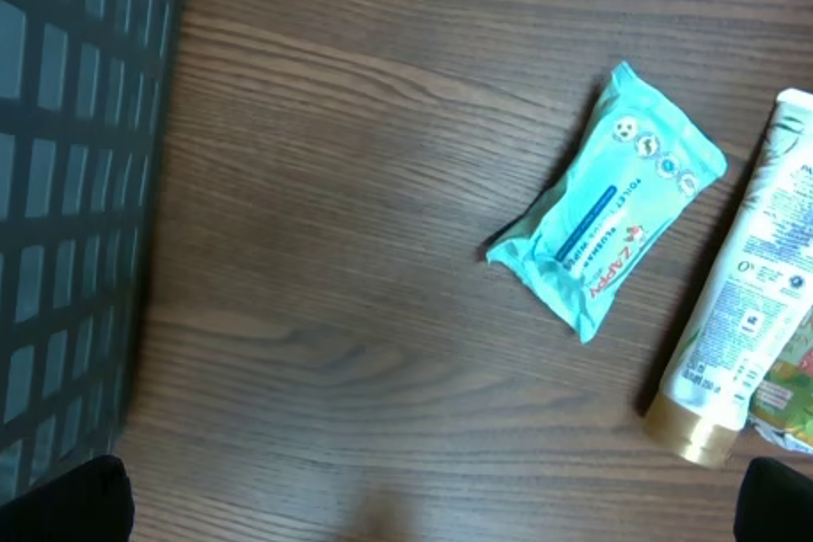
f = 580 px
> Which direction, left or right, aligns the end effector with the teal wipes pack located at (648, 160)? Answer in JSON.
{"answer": "right"}
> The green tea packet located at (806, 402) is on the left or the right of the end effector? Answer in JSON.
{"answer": "right"}
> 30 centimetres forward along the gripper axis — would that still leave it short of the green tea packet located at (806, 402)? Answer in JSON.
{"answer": false}
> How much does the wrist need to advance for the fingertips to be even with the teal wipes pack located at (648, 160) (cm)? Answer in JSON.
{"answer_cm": 23.2}
